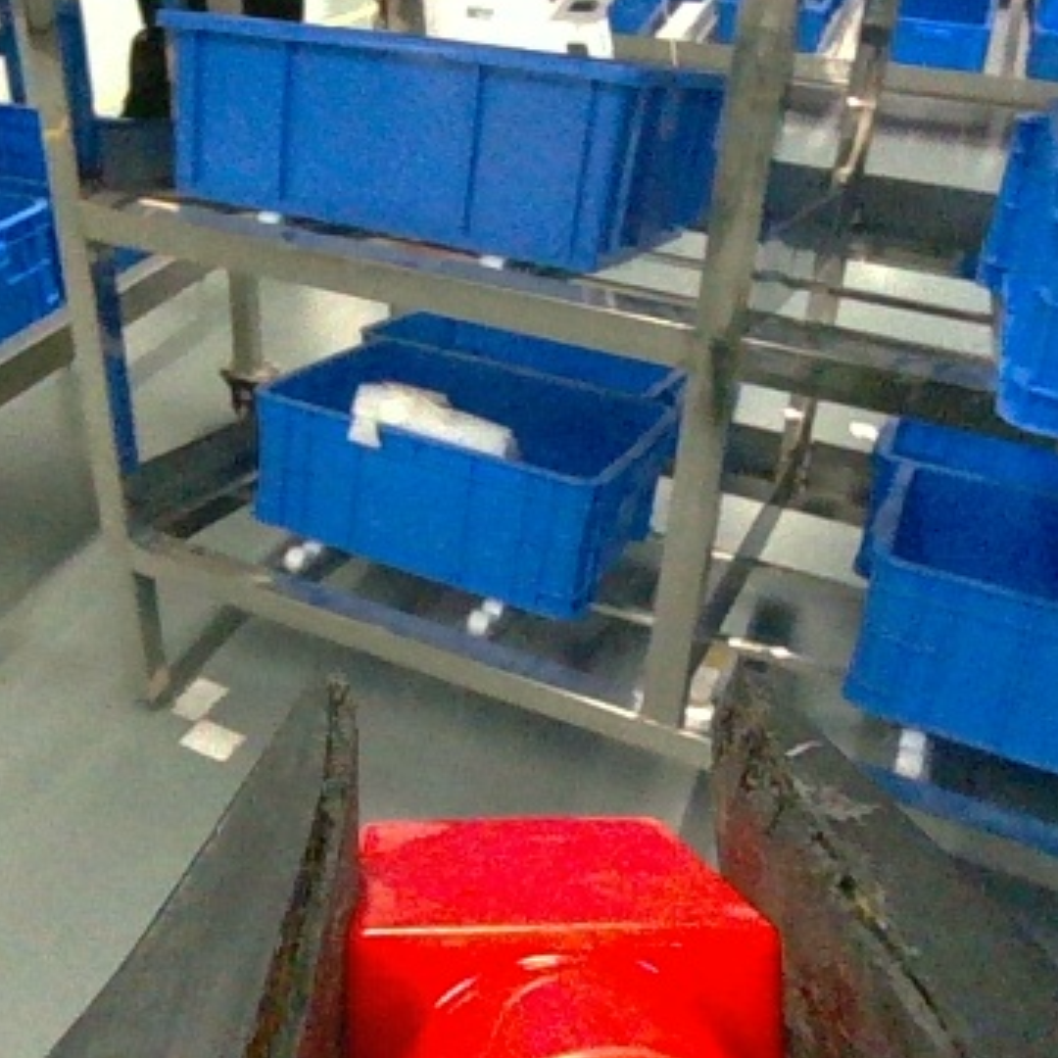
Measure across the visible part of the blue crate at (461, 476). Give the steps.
True size ≈ 45.4 cm
Edge pixels: (258, 429), (642, 518)
Size in the image = √((642 - 258)² + (518 - 429)²) = 394 px
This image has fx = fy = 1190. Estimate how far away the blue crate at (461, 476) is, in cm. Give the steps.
Distance = focal length × true size / size in the image = 1190 × 45.4 / 394 = 137.1 cm
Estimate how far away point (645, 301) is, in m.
0.991
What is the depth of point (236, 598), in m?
1.344
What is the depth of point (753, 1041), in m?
0.077
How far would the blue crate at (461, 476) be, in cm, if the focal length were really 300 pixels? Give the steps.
Distance = focal length × true size / size in the image = 300 × 45.4 / 394 = 34.6 cm
